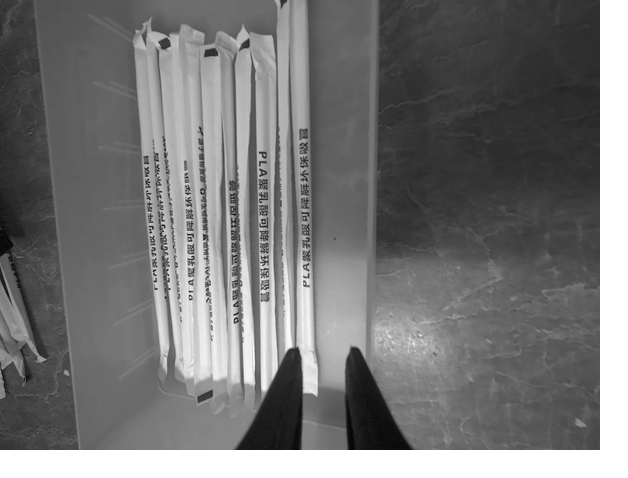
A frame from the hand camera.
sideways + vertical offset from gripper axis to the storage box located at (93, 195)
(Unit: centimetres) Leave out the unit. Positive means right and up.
(-14.3, 3.1)
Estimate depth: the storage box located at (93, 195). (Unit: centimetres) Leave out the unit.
15.7
